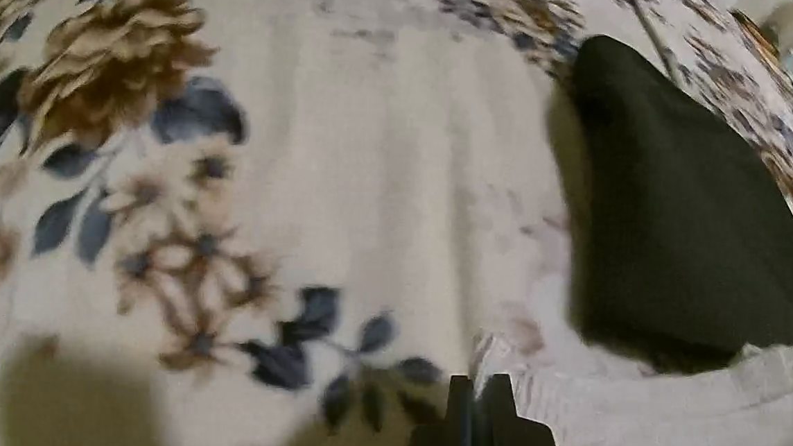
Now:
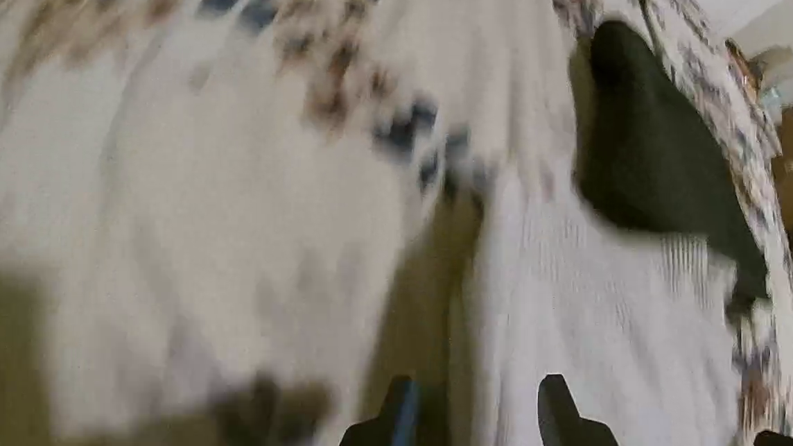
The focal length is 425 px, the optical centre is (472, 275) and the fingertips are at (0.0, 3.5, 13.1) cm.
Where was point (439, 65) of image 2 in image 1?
[339, 206]
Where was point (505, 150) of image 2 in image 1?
[453, 307]
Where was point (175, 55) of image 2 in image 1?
[20, 316]
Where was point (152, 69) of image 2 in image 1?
[9, 340]
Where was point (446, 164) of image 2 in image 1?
[362, 366]
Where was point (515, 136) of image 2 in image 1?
[466, 282]
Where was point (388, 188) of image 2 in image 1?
[278, 432]
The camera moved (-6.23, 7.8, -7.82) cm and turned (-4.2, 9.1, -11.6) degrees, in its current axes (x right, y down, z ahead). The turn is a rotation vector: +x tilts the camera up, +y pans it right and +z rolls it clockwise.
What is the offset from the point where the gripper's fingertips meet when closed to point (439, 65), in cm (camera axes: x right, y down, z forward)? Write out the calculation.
Match in image 1: (339, 206)
Lens distortion: large, but it mostly cancels out here
With the camera's turn undone = (339, 206) rotated by (4.2, -9.1, 11.6) degrees = (279, 133)
Shift in x = 279 − 439 = -160 px
Pixels from centre = 279 − 472 = -193 px
Depth = (focal length × move right − pixels from centre × move ahead) / shift = (425 × (-6.23) − (-193) × (-7.82)) / (-160) = (-2647.75 − 1509.26) / (-160) = -4157.01 / (-160) = 26.0 cm
Right of the camera ≈ -2.2 cm
Down from the camera ≈ -14.1 cm
Offset = (right, down, depth) − fingertips = (-2.2, -14.1, 26.0) − (0.0, 3.5, 13.1) = (-2.2, -17.6, 12.9) cm
Would the fingertips close on that exact spot? no
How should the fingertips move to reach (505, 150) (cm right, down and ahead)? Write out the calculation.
Match in image 1: (453, 307)
Lens distortion: small
With the camera's turn undone = (453, 307) rotated by (4.2, -9.1, 11.6) degrees = (382, 265)
Shift in x = 382 − 505 = -123 px
Pixels from centre = 382 − 472 = -90 px
Depth = (focal length × move right − pixels from centre × move ahead) / shift = (425 × (-6.23) − (-90) × (-7.82)) / (-123) = (-2647.75 − 703.8) / (-123) = -3351.55 / (-123) = 27.2 cm
Right of the camera ≈ 2.2 cm
Down from the camera ≈ -8.3 cm
Offset = (right, down, depth) − fingertips = (2.2, -8.3, 27.2) − (0.0, 3.5, 13.1) = (2.2, -11.8, 14.1) cm
Would the fingertips close on that exact spot? no
